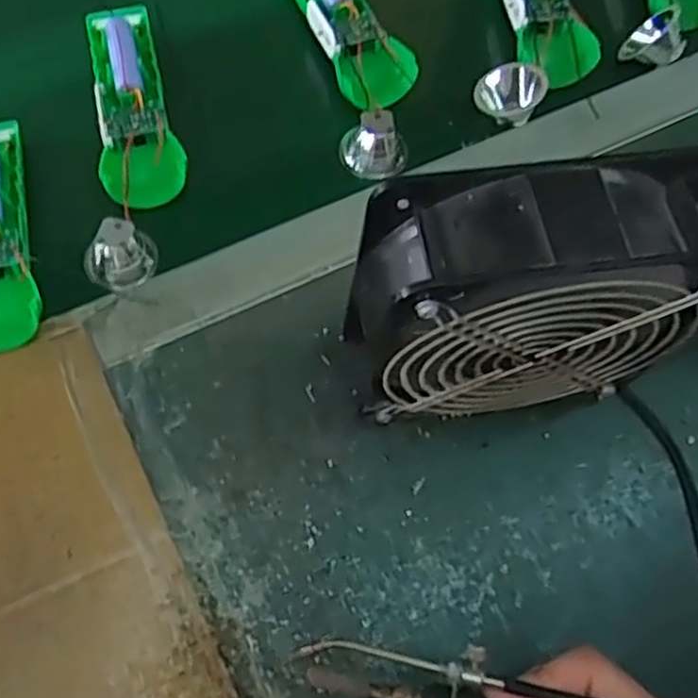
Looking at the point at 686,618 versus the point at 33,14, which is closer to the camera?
the point at 686,618

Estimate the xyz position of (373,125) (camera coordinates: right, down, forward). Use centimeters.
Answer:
(1.3, -13.6, 45.5)

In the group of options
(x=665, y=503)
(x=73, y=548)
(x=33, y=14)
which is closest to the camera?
(x=73, y=548)

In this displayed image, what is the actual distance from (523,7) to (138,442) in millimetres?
361

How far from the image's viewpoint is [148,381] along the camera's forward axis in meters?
0.396

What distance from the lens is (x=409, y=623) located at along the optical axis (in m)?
0.358

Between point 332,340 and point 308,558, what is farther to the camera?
point 332,340

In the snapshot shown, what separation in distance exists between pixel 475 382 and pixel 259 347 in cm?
12.4

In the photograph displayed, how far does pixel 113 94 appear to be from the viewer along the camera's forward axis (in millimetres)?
451

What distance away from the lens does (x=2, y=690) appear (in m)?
0.318

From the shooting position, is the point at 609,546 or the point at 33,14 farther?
the point at 33,14

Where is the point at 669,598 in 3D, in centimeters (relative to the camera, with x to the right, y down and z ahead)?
(15.4, 12.2, 37.5)

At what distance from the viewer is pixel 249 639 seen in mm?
347

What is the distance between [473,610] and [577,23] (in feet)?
1.176

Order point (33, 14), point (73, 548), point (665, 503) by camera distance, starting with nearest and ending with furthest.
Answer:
point (73, 548), point (665, 503), point (33, 14)

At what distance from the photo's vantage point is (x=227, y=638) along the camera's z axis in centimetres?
34.6

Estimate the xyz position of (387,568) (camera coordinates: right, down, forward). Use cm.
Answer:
(1.8, 10.9, 37.0)

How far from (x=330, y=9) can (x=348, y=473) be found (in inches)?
11.80

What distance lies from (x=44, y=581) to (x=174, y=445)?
9.2 cm

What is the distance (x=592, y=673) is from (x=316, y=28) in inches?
15.68

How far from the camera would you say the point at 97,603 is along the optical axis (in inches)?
13.40

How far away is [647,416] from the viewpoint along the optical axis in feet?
1.353

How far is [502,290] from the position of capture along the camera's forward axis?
284mm
